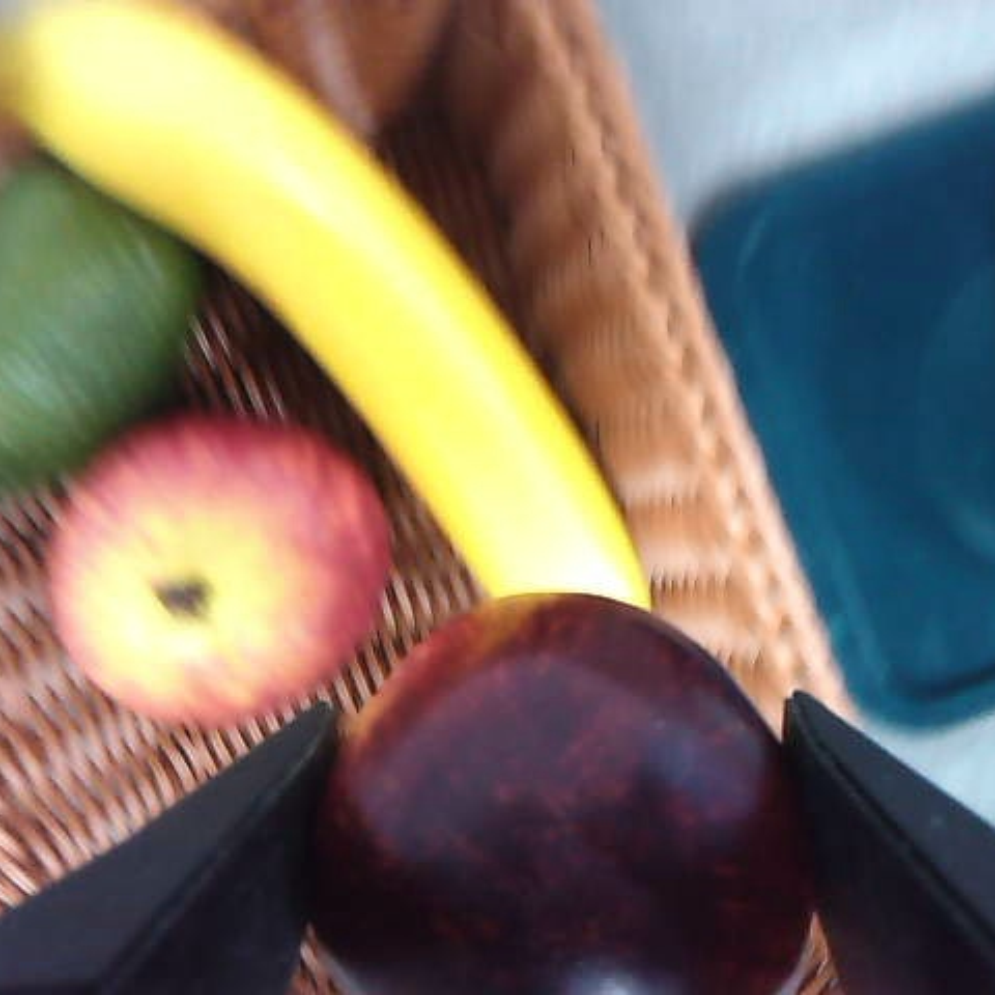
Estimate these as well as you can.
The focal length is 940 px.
(1) Trimming the picture strip by strip from its bottom, does the apple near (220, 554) survive longer than the banana?
Solution: No
(2) Would the apple be on the right or left hand side of a person looking over the camera's shoulder?
Solution: Left
